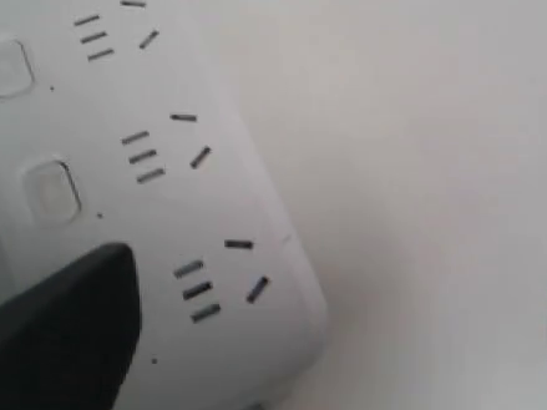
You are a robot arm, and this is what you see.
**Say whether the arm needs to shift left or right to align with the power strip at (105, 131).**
I'd say left.

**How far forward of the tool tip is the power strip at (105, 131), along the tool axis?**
The power strip at (105, 131) is 65 millimeters ahead.

